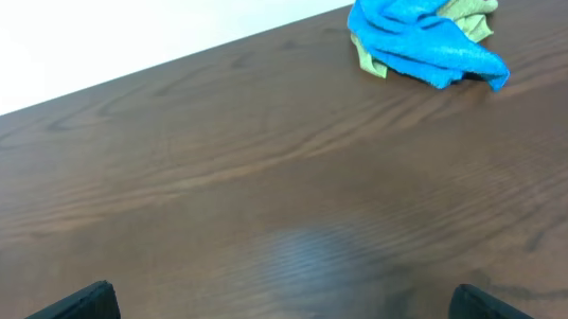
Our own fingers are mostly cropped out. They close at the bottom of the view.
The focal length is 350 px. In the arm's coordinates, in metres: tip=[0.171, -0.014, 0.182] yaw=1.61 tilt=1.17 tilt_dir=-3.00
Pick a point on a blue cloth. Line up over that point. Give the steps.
Blue cloth: pixel (414, 40)
Where the gripper would land: below the picture
Gap right in the picture ~ 0.136 m
Gap up in the picture ~ 0.383 m
Picture right, in the arm's axes = (cos(yaw), sin(yaw)) = (cos(1.61), sin(1.61)) = (-0.039, 0.999)
Picture up, in the arm's axes = (-sin(yaw), cos(yaw)) = (-0.999, -0.039)
Move = gap right * picture right + gap up * picture up = 0.136 * (-0.039, 0.999) + 0.383 * (-0.999, -0.039) = (-0.388, 0.121) m
Target = tip + move = (0.171, -0.014) + (-0.388, 0.121) = (-0.217, 0.107) m
Length of the move = sqrt((-0.388)**2 + 0.121**2) = 0.406 m
Lined up before the move (within 0.02 m)? 0.406 >= 0.02, so no
